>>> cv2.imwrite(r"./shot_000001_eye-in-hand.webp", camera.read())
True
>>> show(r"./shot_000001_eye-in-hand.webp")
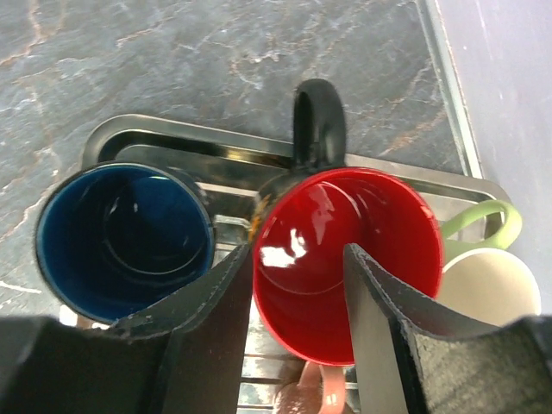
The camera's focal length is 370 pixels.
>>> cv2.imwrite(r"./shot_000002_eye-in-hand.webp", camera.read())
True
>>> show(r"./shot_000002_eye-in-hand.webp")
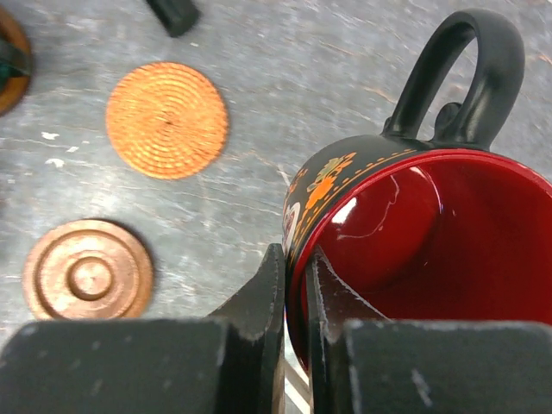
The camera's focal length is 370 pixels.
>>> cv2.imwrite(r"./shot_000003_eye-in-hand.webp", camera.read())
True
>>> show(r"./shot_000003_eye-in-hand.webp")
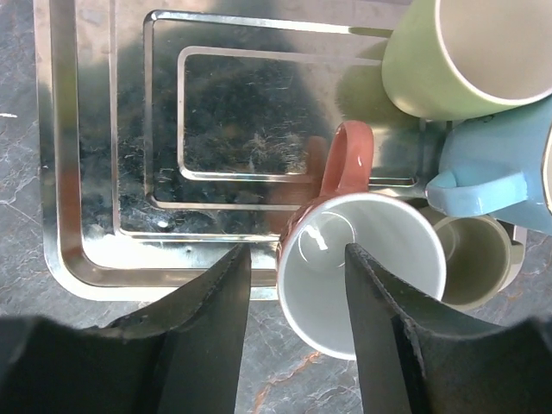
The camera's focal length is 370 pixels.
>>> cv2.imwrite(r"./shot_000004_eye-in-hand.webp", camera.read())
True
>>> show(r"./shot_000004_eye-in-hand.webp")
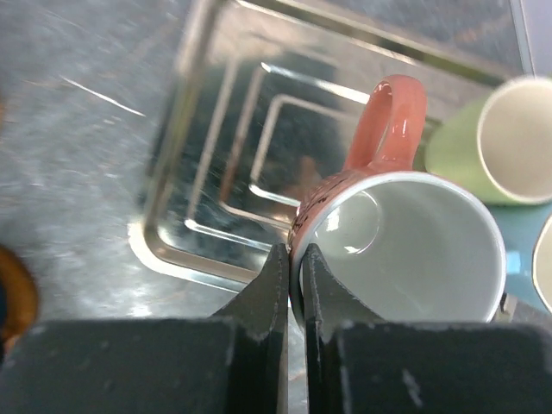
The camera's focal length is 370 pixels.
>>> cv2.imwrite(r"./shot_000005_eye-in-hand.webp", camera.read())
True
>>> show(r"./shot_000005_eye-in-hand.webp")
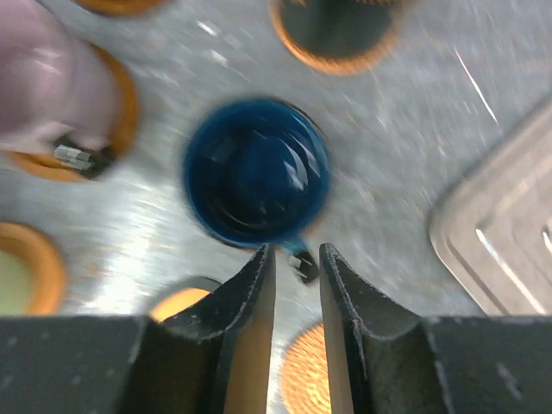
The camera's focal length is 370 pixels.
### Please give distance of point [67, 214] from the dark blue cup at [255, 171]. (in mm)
approx. 152 millimetres

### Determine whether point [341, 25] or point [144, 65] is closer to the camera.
point [341, 25]

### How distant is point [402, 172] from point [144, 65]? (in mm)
approx. 227 millimetres

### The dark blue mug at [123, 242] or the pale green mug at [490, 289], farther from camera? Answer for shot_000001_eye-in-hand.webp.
the dark blue mug

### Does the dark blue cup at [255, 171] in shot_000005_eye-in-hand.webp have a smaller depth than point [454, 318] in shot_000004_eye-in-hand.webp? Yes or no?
no

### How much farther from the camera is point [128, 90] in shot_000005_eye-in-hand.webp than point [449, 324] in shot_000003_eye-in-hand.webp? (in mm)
226 millimetres

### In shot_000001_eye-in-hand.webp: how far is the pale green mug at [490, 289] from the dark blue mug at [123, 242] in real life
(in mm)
approx. 255 millimetres

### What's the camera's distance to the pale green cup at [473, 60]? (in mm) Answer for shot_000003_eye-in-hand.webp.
approx. 230 millimetres

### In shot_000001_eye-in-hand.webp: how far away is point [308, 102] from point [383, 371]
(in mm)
approx. 152 millimetres

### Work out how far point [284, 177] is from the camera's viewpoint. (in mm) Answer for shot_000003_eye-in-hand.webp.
approx. 269 millimetres

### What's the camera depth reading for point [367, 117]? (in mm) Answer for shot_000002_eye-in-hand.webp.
approx. 376 millimetres

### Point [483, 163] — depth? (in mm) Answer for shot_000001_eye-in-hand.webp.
approx. 313 millimetres

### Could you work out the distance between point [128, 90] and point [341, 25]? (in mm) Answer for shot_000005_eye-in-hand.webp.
approx. 168 millimetres

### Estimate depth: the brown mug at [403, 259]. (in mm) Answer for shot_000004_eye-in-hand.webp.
approx. 178 millimetres

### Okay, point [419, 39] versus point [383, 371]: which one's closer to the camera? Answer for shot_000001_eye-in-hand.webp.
point [383, 371]

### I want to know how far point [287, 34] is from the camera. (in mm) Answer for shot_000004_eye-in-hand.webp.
approx. 324 millimetres

